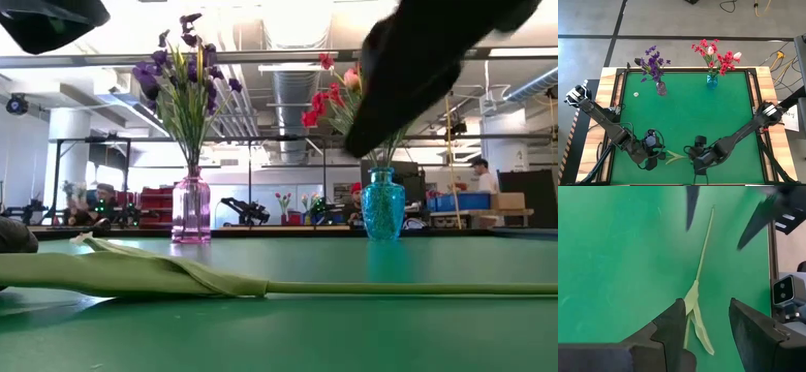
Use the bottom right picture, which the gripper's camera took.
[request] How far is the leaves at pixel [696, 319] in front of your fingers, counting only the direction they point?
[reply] Close to 128 millimeters.
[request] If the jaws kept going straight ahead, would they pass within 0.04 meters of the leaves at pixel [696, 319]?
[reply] nope
